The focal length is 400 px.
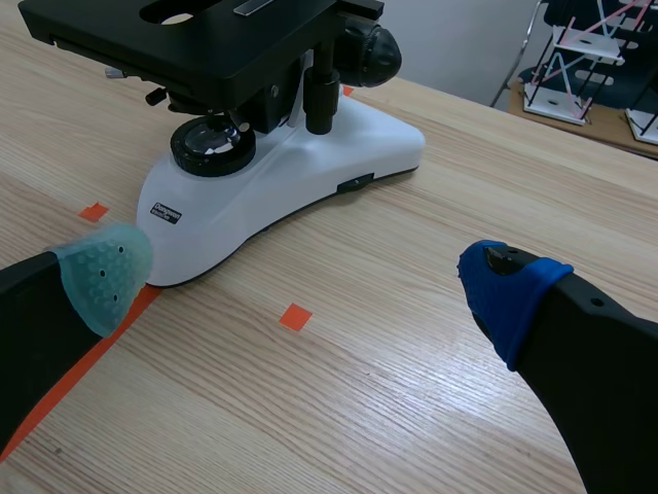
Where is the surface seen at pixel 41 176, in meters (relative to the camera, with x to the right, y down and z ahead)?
(-0.288, -0.067, 0.389)

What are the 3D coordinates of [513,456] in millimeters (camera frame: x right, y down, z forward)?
(120, 142, 267)

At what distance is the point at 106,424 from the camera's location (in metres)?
0.258

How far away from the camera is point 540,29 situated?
1171 mm

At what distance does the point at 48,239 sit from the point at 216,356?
0.623ft

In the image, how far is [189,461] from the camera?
24.9 cm

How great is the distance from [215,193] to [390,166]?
18.3 cm

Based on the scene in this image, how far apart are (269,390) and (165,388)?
7.2 cm

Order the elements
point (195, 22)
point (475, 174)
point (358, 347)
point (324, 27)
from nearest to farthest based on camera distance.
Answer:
point (195, 22)
point (324, 27)
point (358, 347)
point (475, 174)

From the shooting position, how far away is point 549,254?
0.381 m

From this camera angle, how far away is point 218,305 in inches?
12.55

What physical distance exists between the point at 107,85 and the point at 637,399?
58.6 centimetres

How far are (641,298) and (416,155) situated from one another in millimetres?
244

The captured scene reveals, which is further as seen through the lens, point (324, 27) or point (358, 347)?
point (358, 347)

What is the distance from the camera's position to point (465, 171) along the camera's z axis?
44.7cm

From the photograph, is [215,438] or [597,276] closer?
[215,438]

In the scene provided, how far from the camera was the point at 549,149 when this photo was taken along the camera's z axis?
487mm

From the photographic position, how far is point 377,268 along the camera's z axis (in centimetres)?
35.4

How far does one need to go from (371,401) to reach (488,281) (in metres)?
0.204

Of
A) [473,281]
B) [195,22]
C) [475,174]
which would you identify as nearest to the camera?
[473,281]

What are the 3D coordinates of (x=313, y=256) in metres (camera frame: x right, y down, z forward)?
(-0.020, 0.010, 0.356)

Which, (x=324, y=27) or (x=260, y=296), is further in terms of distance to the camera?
(x=260, y=296)

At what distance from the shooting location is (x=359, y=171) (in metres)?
0.387
